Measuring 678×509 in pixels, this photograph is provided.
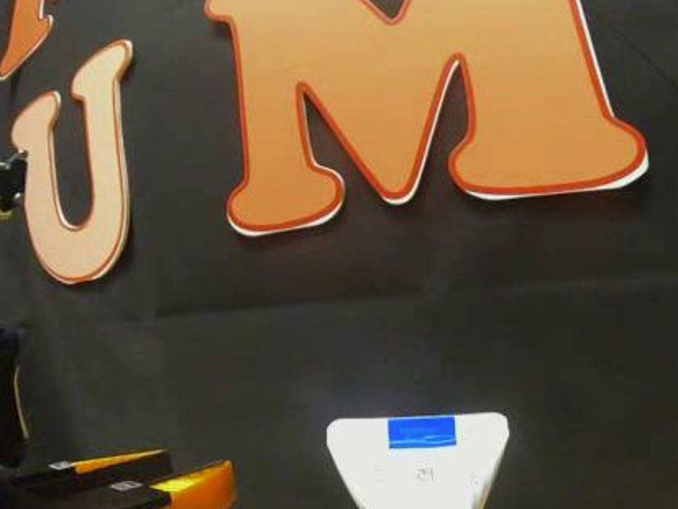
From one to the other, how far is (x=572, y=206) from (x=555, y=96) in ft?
0.316

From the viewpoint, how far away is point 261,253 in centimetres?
48.7

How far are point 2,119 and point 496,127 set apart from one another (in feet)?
2.519

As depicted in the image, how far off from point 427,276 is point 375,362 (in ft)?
0.329

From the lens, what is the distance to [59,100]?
622 mm

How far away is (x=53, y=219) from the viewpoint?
0.637m

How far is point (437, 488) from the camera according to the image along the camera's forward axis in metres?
0.128

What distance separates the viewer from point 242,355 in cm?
51.3

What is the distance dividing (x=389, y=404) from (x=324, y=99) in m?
0.311

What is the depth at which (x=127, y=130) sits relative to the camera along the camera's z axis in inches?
21.90

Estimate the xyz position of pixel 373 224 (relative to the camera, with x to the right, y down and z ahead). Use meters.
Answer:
(0.028, -0.029, 0.434)

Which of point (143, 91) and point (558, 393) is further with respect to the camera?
point (143, 91)

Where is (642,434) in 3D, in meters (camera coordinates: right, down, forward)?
(0.252, 0.165, 0.360)

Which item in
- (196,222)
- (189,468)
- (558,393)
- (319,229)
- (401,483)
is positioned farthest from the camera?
(189,468)

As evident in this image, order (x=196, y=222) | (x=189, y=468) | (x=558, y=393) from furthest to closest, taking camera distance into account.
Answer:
(x=189, y=468) → (x=196, y=222) → (x=558, y=393)

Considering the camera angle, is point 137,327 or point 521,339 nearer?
point 521,339

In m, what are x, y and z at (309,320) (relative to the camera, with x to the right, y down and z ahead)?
(-0.027, 0.068, 0.473)

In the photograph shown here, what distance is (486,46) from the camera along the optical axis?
37.2cm

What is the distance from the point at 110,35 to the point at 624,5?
0.570 metres

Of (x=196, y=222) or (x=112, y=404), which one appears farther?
(x=112, y=404)

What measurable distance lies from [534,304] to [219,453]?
39.6cm

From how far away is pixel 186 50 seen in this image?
510 mm

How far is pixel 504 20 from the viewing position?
363 mm
